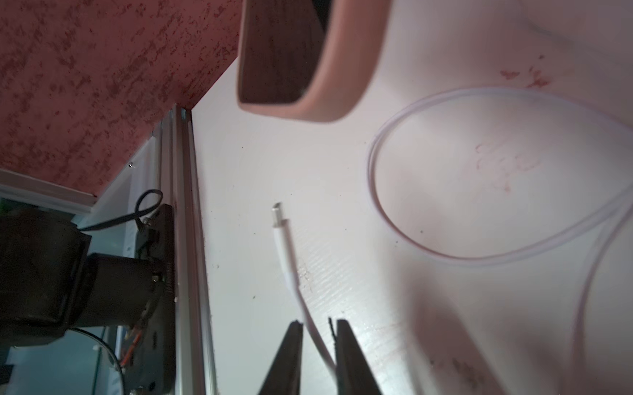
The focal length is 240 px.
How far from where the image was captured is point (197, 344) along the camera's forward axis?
219mm

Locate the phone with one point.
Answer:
(344,58)

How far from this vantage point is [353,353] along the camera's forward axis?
0.253 feet

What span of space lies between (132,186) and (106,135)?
0.110 metres

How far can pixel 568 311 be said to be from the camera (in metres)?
0.100

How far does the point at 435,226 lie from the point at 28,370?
0.703m

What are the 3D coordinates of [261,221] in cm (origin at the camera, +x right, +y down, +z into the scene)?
(-4.9, 2.0, 21.7)

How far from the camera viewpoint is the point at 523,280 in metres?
0.110

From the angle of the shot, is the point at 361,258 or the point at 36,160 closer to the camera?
the point at 361,258

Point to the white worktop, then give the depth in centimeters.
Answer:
(243, 163), 26.3 centimeters

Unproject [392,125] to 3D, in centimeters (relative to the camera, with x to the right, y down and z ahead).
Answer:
(5.2, -4.7, 16.8)

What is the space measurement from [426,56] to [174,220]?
312 millimetres

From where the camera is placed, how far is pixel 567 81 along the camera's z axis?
123 mm

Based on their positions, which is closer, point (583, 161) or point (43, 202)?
point (583, 161)

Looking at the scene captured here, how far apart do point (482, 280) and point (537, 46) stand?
0.411 feet

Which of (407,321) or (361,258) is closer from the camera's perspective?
(407,321)

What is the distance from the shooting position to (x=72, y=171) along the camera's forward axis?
1.522 feet

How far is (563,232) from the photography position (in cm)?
10.6

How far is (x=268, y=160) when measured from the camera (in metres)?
0.238
